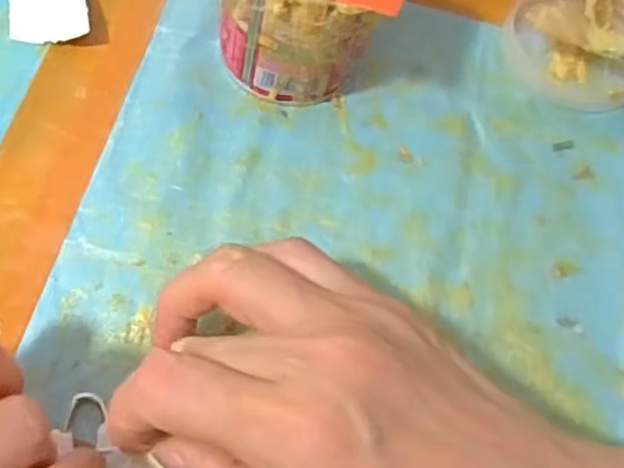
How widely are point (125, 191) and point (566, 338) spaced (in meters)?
0.180

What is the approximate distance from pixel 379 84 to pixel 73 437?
0.199 m

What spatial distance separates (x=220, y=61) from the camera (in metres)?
0.321

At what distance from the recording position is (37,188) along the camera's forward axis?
0.283m

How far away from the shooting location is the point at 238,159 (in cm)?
30.5

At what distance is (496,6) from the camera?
0.354m

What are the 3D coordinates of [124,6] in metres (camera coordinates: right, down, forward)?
(-0.090, -0.109, 0.323)

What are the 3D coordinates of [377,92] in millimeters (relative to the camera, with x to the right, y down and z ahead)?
(28, -65, 331)

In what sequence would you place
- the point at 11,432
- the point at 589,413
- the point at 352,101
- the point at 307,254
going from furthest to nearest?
1. the point at 352,101
2. the point at 589,413
3. the point at 307,254
4. the point at 11,432

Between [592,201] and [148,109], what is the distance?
19.2cm

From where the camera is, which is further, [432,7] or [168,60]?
[432,7]

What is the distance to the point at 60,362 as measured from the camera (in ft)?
0.855

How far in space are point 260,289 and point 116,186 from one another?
0.101 m

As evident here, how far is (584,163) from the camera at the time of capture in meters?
0.334

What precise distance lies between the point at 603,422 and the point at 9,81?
0.271 meters

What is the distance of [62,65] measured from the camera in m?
0.305

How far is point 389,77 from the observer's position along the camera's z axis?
336 millimetres

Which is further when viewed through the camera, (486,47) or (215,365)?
(486,47)

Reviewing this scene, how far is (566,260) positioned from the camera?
316mm

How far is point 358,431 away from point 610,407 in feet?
0.460

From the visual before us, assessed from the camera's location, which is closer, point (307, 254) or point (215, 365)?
point (215, 365)

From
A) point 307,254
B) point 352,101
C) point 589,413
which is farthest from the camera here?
point 352,101

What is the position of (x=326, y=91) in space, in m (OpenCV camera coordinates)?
(0.005, -0.064, 0.319)
